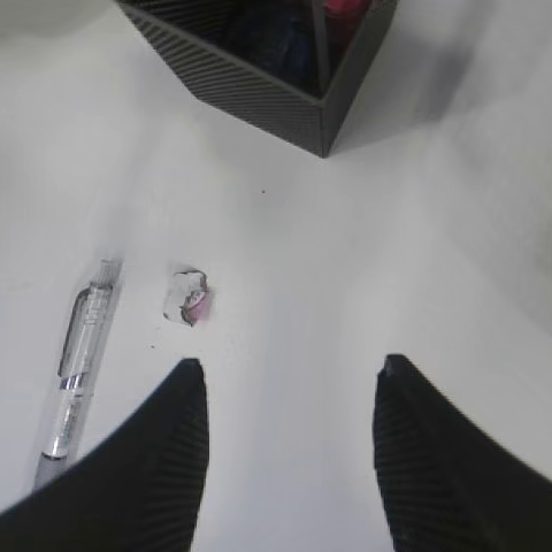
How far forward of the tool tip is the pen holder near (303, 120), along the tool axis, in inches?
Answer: Approximately 4.1 in.
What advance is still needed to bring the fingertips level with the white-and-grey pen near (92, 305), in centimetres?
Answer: 13.5 cm ahead.
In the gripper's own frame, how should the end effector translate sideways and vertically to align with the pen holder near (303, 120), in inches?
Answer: You'd move 0.3 in right and 1.3 in up.
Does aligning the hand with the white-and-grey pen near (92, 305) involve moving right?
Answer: no
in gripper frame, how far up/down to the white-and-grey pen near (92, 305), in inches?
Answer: The gripper should go 2.3 in down.
